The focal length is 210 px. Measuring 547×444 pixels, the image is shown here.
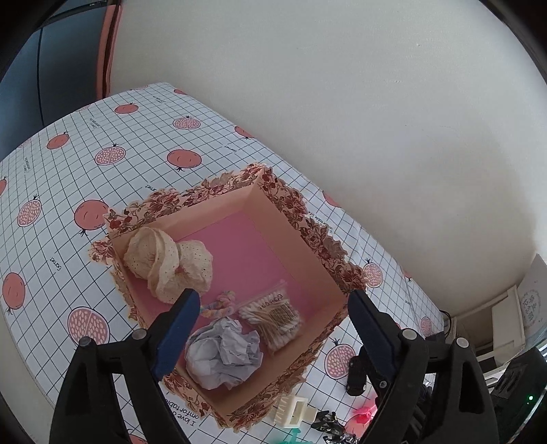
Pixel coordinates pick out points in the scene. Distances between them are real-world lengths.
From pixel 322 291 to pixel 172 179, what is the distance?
1.050 ft

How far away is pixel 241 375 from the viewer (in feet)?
0.625

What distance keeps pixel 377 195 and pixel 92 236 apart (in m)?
0.601

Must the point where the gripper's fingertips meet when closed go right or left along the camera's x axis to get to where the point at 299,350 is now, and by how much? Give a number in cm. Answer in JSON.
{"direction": "right", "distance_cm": 3.3}

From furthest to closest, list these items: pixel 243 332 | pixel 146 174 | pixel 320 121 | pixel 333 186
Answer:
pixel 333 186
pixel 320 121
pixel 146 174
pixel 243 332

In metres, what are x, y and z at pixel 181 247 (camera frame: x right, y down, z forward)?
(-0.109, 0.016, 0.234)

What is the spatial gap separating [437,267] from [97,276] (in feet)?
2.541

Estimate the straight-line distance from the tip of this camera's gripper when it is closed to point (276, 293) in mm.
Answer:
166

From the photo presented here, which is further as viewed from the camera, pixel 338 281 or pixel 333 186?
pixel 333 186

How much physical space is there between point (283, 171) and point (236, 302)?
324 mm

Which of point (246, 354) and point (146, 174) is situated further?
point (146, 174)

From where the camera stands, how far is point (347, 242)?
0.441 m

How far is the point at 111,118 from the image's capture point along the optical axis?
1.161 ft

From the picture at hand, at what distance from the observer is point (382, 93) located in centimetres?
33.2

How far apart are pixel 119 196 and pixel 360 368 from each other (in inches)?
19.39

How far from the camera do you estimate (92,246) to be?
0.486ft

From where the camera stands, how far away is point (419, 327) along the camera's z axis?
1.329 ft

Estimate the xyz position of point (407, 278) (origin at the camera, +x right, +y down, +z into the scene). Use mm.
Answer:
(363, 118, 474)

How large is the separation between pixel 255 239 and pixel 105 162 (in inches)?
13.23

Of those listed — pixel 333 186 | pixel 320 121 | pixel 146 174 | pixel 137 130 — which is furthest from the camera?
pixel 333 186

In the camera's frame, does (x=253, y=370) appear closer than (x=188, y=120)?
Yes

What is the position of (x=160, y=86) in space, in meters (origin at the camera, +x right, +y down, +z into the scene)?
(-0.377, -0.501, 0.502)

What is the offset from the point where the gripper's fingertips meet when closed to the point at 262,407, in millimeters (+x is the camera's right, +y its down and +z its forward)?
(-8, 111, 2)

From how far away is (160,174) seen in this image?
0.337 metres

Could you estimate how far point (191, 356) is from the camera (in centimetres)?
18.6

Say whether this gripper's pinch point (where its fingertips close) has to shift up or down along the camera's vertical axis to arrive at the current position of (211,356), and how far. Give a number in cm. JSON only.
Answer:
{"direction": "down", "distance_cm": 9.8}

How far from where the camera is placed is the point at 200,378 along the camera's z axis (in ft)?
0.577
